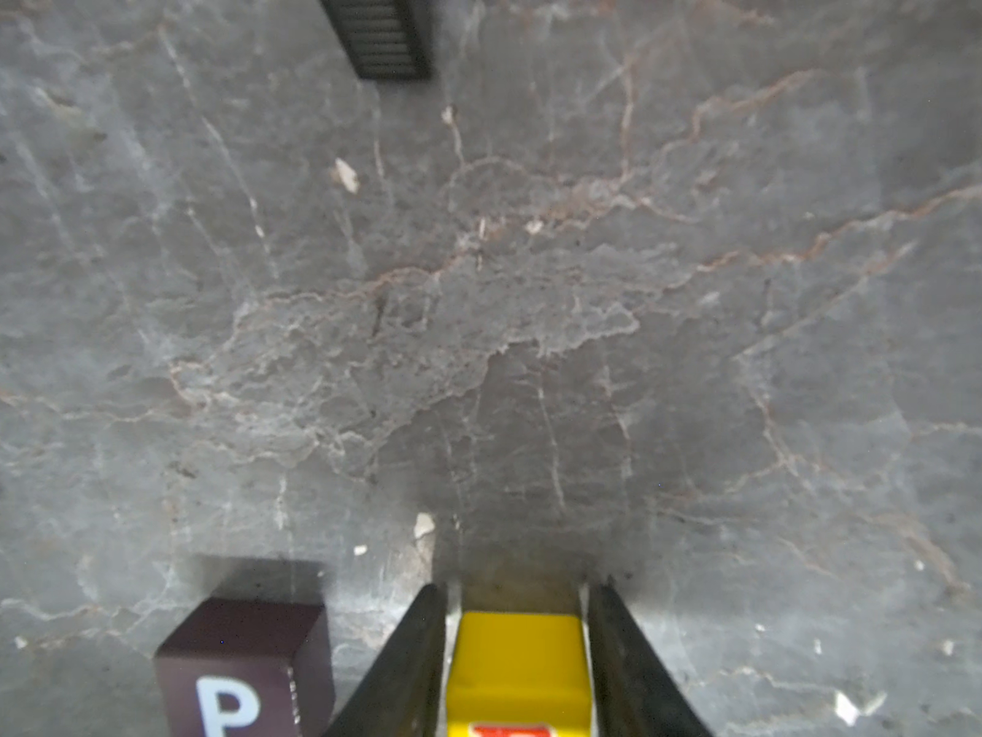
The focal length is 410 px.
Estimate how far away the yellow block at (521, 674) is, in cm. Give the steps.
Actual size: about 2.8 cm
Edge pixels: (450, 674), (587, 674)
Size in the image = 587 - 450 = 137 px
Distance from the camera = focal length * actual size / size in the image = 410 * 2.8 / 137 = 8.4 cm
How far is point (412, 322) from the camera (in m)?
0.08
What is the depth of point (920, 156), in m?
0.07
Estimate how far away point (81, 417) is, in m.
0.09
